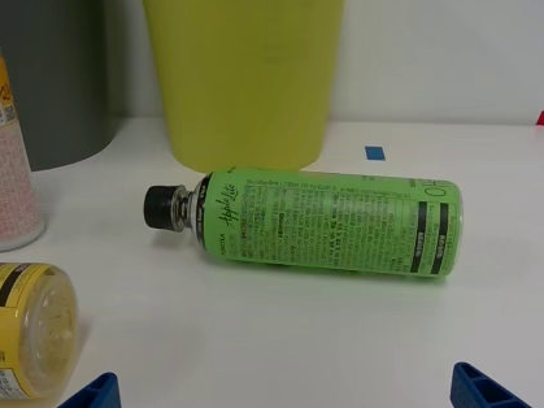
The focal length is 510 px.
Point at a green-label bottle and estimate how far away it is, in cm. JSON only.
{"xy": [318, 220], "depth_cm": 31.3}
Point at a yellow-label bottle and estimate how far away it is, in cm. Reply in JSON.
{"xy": [20, 328], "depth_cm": 21.6}
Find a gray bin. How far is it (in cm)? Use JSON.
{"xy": [35, 21], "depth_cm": 42.0}
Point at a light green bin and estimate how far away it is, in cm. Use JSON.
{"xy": [242, 21], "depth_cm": 39.7}
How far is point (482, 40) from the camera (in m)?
0.575
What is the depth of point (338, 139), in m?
0.571
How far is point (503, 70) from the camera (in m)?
0.593
